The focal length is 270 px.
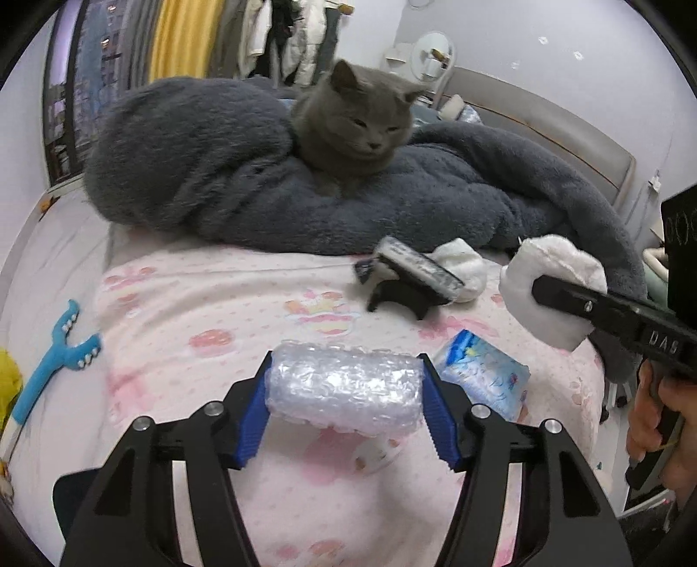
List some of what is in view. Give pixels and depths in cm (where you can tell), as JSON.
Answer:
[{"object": "blue toy", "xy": [57, 353]}, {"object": "grey cat", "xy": [352, 127], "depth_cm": 22.1}, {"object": "stand", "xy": [414, 275], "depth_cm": 19.8}, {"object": "pink bedsheet", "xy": [209, 313], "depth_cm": 16.9}, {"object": "blue tissue packet", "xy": [483, 371], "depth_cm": 16.2}]

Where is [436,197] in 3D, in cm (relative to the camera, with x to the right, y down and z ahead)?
(9.9, -10.0, 27.1)

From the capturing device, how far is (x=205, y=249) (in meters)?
0.216

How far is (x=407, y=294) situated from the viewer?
0.220 meters

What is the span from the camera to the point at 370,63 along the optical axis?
180.8 centimetres

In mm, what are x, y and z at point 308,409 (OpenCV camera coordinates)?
(-14, 43, 90)

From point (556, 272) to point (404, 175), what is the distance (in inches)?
8.35

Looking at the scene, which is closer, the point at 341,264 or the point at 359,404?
the point at 359,404

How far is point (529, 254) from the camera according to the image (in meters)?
0.138

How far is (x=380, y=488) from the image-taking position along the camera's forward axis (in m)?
0.109

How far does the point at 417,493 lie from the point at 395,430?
0.193ft

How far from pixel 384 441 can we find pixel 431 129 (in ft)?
1.492

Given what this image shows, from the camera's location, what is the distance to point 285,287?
0.203 meters

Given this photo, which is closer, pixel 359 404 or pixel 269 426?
pixel 359 404

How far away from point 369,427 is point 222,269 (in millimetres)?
173

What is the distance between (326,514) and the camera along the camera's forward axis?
0.096 meters

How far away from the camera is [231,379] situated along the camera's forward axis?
0.458 ft

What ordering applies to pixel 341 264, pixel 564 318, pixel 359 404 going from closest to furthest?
pixel 359 404 → pixel 564 318 → pixel 341 264
